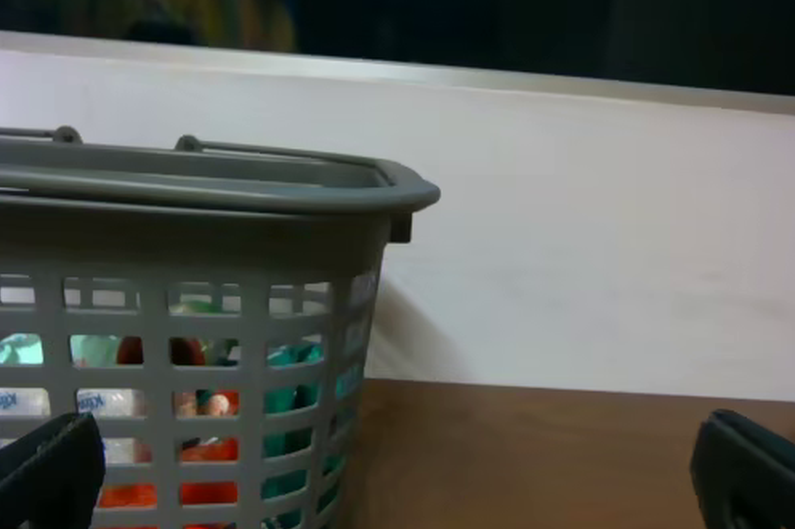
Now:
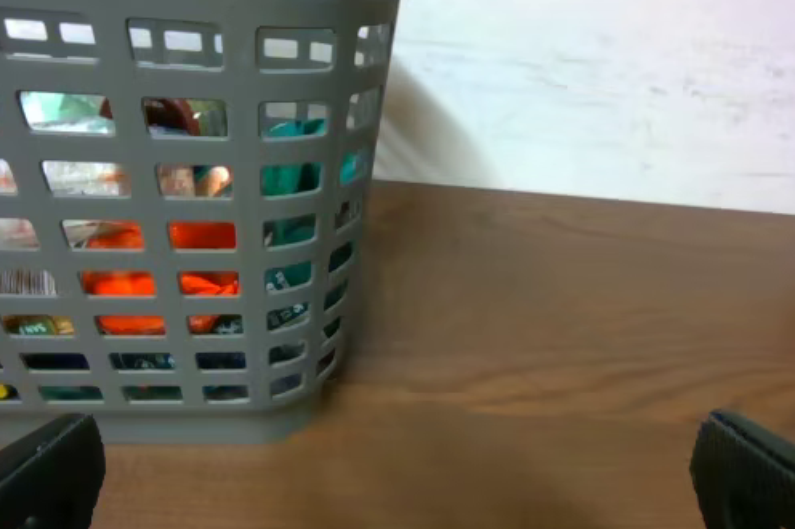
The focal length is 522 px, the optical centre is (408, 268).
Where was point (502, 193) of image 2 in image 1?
[480, 387]
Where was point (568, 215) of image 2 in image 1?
[544, 410]
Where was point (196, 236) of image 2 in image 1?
[202, 493]
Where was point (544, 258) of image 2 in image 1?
[523, 459]
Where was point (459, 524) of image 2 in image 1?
out of view
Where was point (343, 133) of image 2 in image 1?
[332, 402]
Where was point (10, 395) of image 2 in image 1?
out of view
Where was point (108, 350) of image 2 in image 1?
out of view
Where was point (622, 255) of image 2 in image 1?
[598, 452]
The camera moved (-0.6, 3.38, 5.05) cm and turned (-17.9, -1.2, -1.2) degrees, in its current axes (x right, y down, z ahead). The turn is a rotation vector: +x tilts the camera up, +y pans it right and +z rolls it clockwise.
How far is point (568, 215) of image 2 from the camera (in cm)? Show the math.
Match in image 1: (544, 410)
Lens distortion: small
Corrected for the turn = (544, 410) rotated by (17.9, 1.2, 1.2) degrees = (550, 247)
Shift in y = 247 - 215 = 32 px
Pixels from centre = 247 - 268 = -21 px
Depth = (focal length * move down - pixels from centre * move ahead) / shift = (522 * 3.38 - (-21) * 5.05) / 32 = (1764.36 - (-106.05)) / 32 = 1870.41 / 32 = 58.5 cm
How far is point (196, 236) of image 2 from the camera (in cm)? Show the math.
Match in image 1: (202, 493)
Lens distortion: small
Corrected for the turn = (202, 493) rotated by (17.9, 1.2, 1.2) degrees = (227, 313)
Shift in y = 313 - 236 = 77 px
Pixels from centre = 313 - 268 = 45 px
Depth = (focal length * move down - pixels from centre * move ahead) / shift = (522 * 3.38 - 45 * 5.05) / 77 = (1764.36 - 227.25) / 77 = 1537.11 / 77 = 20.0 cm
